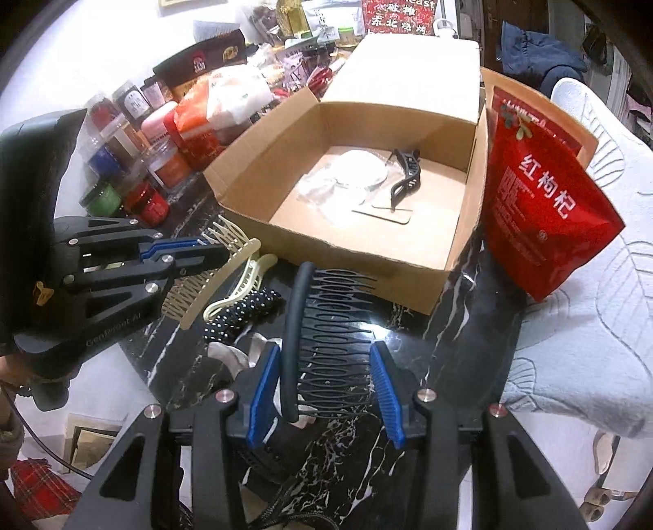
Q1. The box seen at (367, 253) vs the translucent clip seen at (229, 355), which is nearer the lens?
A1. Between the box seen at (367, 253) and the translucent clip seen at (229, 355), the one closer to the camera is the box.

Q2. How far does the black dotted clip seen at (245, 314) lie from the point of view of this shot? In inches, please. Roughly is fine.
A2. From the lens, the black dotted clip seen at (245, 314) is about 10 in away.

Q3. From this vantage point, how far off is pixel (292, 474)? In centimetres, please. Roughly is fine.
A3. Seen from the camera, pixel (292, 474) lies at a depth of 19 cm.

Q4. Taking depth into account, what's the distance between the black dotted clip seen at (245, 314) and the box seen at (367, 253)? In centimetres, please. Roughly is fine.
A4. The box seen at (367, 253) lies at a distance from the black dotted clip seen at (245, 314) of about 16 cm.

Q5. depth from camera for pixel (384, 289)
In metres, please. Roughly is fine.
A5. Pixel (384, 289) has a depth from the camera of 0.23 m.

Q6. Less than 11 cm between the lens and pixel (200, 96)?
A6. No

